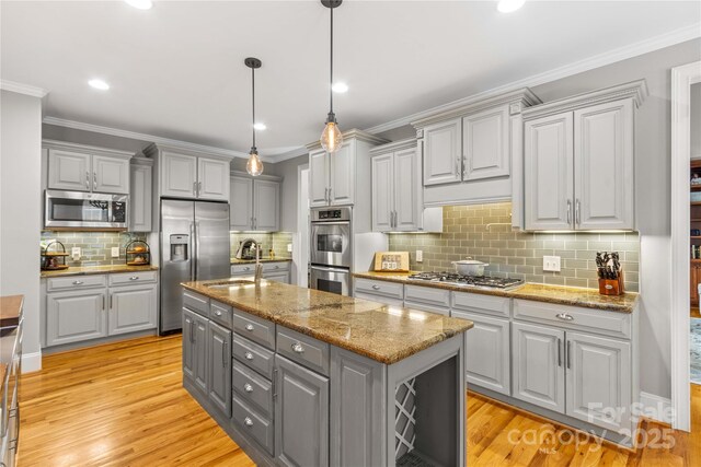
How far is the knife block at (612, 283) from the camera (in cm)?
239.6
